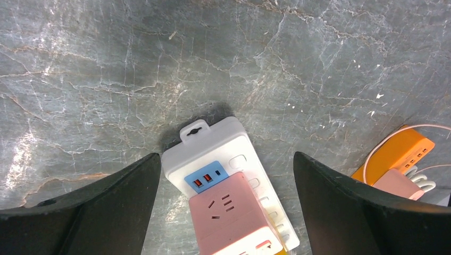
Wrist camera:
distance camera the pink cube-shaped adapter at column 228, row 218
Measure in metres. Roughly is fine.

I'd estimate 0.19 m.

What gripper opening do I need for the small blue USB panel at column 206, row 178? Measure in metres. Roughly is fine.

0.03 m or so.

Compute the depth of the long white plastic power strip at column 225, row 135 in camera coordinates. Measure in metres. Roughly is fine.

Depth: 0.19 m.

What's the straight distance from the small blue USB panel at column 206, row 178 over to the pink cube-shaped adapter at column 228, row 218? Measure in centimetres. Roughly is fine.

About 4 cm, straight-line.

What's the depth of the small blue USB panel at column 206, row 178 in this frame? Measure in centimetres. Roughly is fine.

21 cm.

